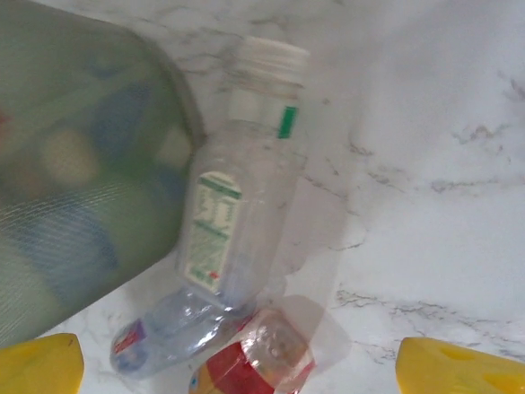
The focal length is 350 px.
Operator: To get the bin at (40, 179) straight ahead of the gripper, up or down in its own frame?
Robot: up
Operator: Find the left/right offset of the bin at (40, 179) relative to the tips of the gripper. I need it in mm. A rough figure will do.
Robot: left by 90
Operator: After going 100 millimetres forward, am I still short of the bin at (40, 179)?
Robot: no
